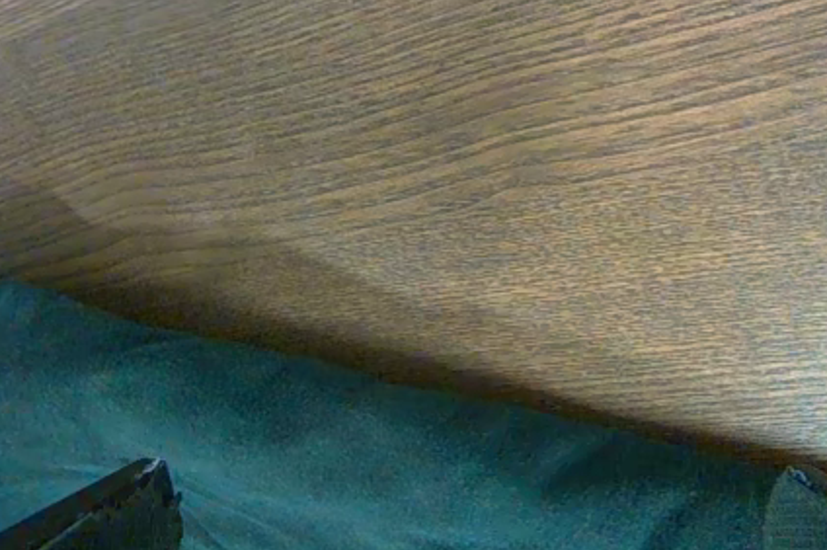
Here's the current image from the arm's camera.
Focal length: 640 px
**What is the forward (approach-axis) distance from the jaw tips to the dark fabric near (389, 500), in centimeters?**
7.9 centimeters

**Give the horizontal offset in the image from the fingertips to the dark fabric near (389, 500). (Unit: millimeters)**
27 millimeters left

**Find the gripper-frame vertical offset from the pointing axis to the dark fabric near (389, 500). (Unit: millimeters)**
81 millimeters down

